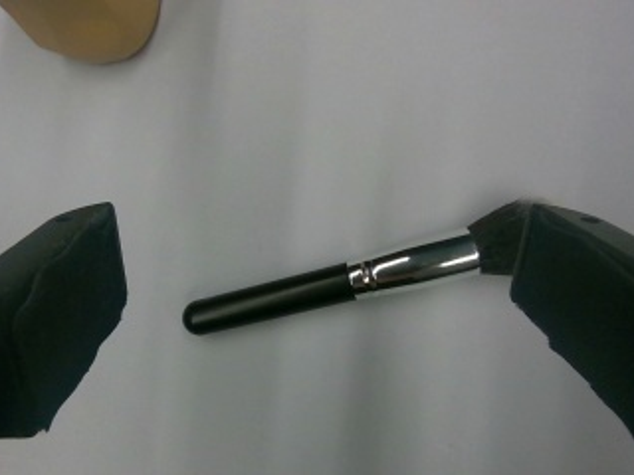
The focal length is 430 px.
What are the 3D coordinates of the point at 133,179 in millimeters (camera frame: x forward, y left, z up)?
(216, 95, 30)

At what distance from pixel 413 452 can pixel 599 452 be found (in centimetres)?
7.2

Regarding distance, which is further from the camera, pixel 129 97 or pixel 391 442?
pixel 129 97

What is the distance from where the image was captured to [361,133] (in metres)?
0.20

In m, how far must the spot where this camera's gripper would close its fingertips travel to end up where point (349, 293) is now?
0.08

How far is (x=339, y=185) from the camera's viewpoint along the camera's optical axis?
201 millimetres

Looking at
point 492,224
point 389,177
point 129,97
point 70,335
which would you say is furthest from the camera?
point 129,97

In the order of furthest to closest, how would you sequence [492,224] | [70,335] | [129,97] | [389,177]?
[129,97], [389,177], [492,224], [70,335]

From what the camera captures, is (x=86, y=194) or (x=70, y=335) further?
(x=86, y=194)

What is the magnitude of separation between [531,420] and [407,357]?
5.5cm

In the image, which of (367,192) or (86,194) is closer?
(367,192)

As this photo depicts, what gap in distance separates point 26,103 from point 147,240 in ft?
0.36

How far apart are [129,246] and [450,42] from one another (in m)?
0.18

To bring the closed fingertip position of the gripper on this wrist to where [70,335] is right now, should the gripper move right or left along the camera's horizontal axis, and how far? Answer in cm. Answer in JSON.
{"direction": "left", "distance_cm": 4.0}

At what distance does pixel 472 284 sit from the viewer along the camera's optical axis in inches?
7.48

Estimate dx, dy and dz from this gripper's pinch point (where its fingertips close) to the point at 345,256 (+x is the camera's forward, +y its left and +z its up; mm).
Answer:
(87, -11, -7)

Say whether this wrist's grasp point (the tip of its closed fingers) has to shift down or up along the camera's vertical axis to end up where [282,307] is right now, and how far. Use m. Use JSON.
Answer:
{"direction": "down", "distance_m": 0.029}

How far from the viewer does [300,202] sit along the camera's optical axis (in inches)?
8.00

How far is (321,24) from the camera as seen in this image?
0.21 metres

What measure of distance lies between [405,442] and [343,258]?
85 mm

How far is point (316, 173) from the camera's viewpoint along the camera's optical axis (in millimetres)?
203

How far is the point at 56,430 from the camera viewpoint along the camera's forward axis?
8.43 inches

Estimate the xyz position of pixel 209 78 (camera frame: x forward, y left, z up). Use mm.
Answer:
(213, 55, 80)

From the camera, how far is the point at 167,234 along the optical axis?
21.2 centimetres

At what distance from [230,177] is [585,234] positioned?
16.5 centimetres

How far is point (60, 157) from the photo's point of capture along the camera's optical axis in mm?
223

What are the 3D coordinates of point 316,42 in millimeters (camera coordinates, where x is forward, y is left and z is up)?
(206, 1, 94)
